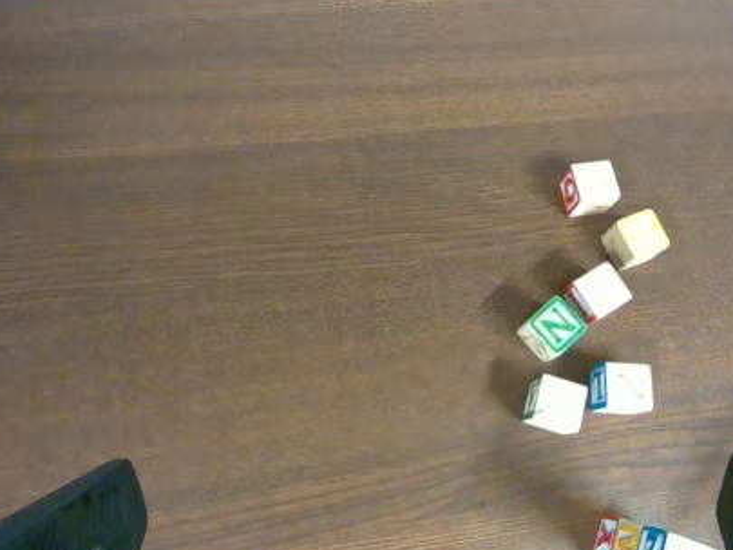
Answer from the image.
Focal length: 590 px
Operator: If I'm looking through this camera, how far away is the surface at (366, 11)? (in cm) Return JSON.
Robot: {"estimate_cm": 49.2}
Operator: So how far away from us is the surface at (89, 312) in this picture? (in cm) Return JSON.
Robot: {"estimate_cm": 41.0}
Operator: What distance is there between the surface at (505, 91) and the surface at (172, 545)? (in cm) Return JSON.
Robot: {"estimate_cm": 39.9}
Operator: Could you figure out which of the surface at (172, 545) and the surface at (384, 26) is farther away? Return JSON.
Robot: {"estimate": "surface at (384, 26)"}
